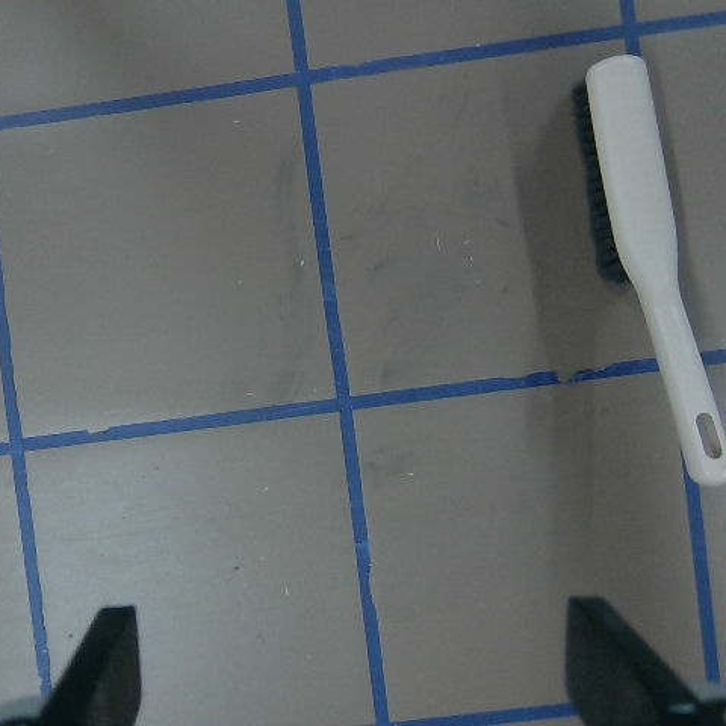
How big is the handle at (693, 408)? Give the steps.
True size ≈ 12.3 cm
Edges: (659, 289), (715, 484)
Apparent size = √((715 − 659)² + (484 − 289)²) = 203 px
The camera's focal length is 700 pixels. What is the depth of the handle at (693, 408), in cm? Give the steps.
Depth = focal length × true size ÷ apparent size = 700 × 12.3 ÷ 203 = 42.4 cm
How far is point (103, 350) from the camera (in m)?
0.516
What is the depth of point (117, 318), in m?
0.515
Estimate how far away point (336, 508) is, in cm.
51.0
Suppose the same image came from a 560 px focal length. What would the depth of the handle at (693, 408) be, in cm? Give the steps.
Depth = focal length × true size ÷ apparent size = 560 × 12.3 ÷ 203 = 33.9 cm
